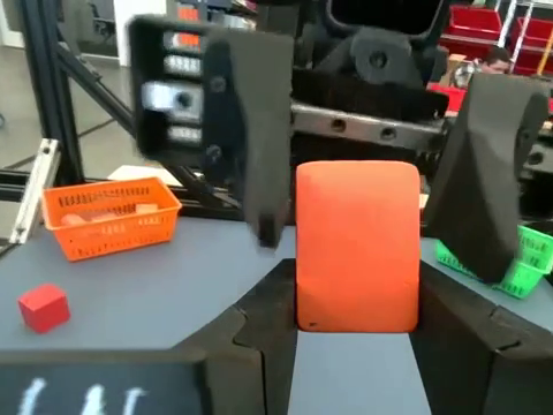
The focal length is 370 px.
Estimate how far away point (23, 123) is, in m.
3.287
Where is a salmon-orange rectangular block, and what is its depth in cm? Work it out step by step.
Position in the image: (358, 255)
Opposite edges: (358, 161), (358, 331)
Span in the image = 331 - 161 = 170 px
Actual span ~ 4.1 cm
Depth = focal length * actual span / span in the image = 370 * 4.1 / 170 = 8.9 cm
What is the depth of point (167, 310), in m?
0.392
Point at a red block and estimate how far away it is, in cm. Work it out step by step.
Position in the image: (43, 301)
Opposite edges: (36, 289), (53, 326)
Span in the image = sqrt((53 - 36)**2 + (326 - 289)**2) = 41 px
Actual span ~ 3.9 cm
Depth = focal length * actual span / span in the image = 370 * 3.9 / 41 = 35.2 cm
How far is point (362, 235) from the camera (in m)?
0.091
